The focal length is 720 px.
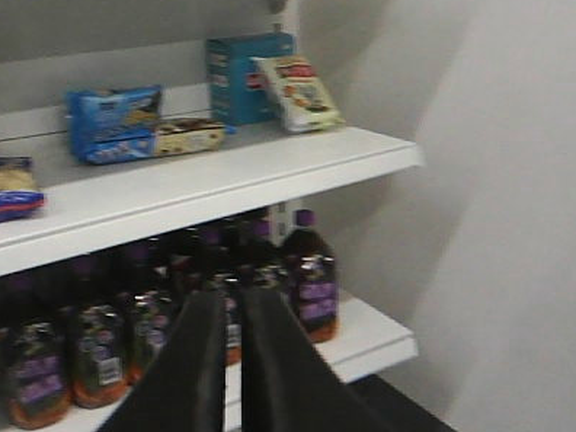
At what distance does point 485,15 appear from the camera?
1.132m

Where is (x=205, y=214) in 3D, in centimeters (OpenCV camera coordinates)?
(-10.3, -0.2, 90.7)

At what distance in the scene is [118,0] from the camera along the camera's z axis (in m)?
1.148

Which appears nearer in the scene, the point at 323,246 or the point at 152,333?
the point at 152,333

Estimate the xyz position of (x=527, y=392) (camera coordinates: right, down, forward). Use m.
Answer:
(0.384, 0.282, 1.231)

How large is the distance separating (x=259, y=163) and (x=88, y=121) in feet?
0.915

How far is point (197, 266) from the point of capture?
41.77 inches

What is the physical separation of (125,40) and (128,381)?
553 mm

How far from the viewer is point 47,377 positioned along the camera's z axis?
0.934 metres

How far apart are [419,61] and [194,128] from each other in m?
0.428

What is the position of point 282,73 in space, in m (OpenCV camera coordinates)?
(-0.007, -0.242, 1.211)

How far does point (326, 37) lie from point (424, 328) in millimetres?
591

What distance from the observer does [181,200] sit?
88.2 cm

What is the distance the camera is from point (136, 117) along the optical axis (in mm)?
1114

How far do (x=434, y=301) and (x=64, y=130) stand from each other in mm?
720

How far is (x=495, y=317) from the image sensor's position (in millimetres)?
1248

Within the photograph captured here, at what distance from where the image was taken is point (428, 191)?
4.263 ft

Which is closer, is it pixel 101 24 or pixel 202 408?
pixel 202 408

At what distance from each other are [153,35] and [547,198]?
0.682m

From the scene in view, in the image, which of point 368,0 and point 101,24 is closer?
point 101,24

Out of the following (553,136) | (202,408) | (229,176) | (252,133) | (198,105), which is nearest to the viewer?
(202,408)

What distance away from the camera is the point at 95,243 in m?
0.823

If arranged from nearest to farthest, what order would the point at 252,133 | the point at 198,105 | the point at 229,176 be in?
the point at 229,176 → the point at 252,133 → the point at 198,105
